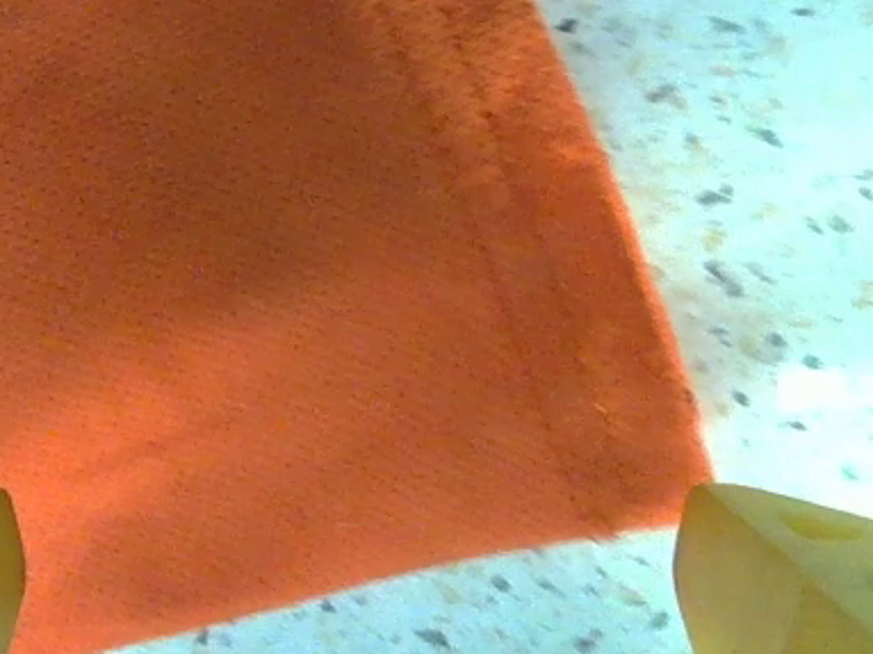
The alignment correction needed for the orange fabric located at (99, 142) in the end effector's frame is 3.2 centimeters to the left and 2.8 centimeters up.
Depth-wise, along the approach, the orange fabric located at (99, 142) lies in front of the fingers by 3.8 centimeters.
